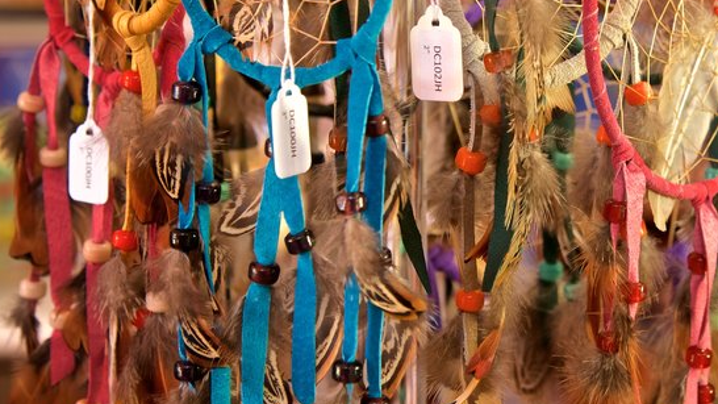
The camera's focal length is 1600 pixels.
how long is the white price tag at 291,133 actually, not in the image -> 2.9 cm.
Edge to edge, how wide is the white price tag at 291,133? -> Somewhere near 1.1 cm.
